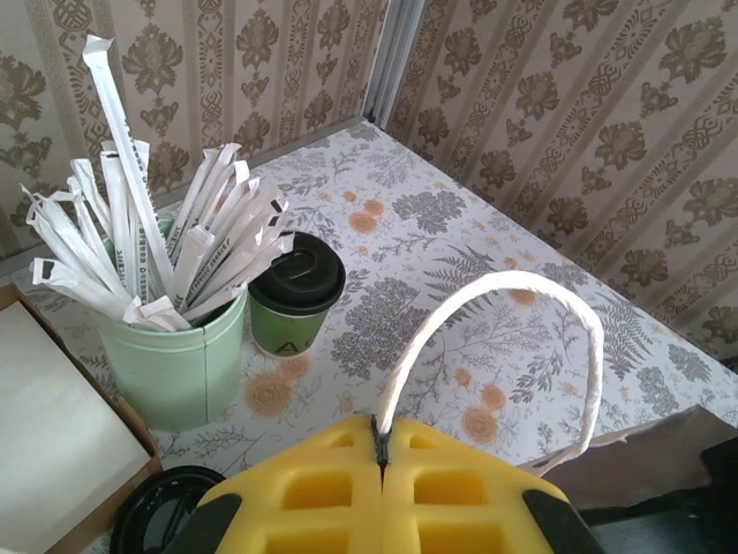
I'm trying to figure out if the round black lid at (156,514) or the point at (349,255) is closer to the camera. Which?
round black lid at (156,514)
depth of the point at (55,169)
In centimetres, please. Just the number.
45.9
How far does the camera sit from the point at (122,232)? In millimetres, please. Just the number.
309
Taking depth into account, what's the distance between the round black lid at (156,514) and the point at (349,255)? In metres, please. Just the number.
0.349
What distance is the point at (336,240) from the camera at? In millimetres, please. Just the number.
592
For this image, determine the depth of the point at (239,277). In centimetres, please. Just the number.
30.0
